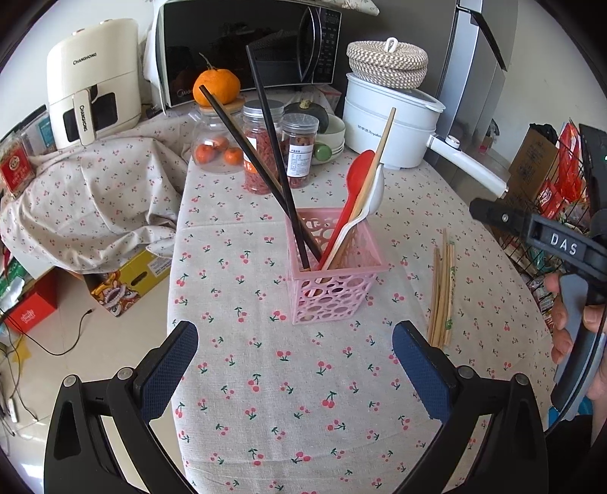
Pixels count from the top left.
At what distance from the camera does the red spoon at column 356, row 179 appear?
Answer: Approximately 0.207 m
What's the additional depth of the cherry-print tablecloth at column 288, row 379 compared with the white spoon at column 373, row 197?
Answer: Approximately 0.029 m
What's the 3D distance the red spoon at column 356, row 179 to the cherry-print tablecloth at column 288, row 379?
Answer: Approximately 0.206 m
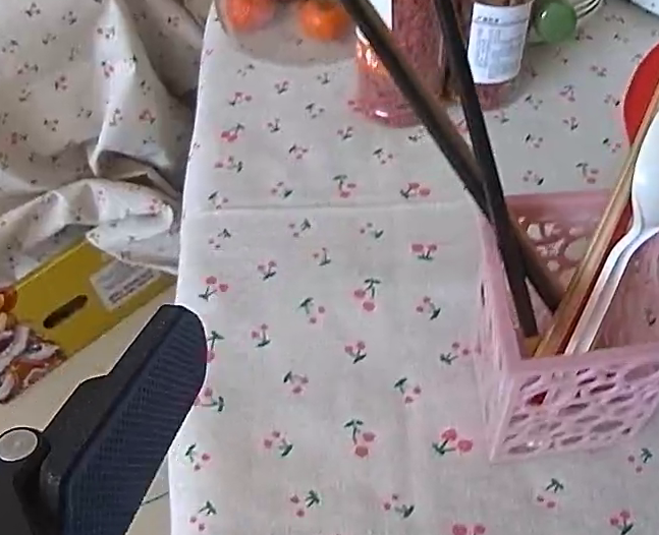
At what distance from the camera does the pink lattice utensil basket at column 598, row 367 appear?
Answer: Approximately 0.198 m
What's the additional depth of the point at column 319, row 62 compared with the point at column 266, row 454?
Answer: Approximately 0.163 m
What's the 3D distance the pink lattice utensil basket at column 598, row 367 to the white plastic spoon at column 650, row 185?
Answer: Approximately 0.067 m
